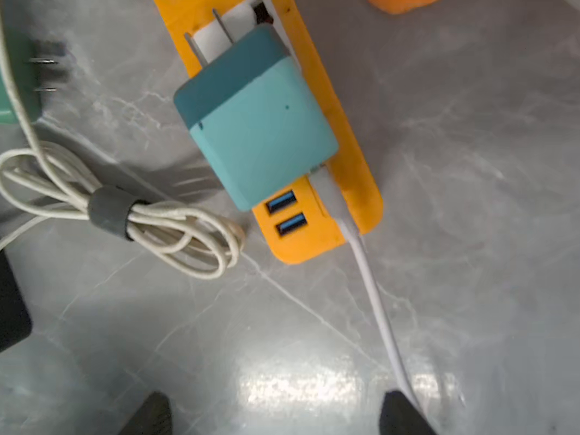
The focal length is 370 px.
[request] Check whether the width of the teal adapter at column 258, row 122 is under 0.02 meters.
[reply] No
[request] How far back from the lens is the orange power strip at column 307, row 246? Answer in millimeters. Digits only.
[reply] 149
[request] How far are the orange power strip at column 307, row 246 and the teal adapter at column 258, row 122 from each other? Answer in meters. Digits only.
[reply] 0.055
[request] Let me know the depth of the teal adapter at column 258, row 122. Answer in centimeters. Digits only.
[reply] 11.9
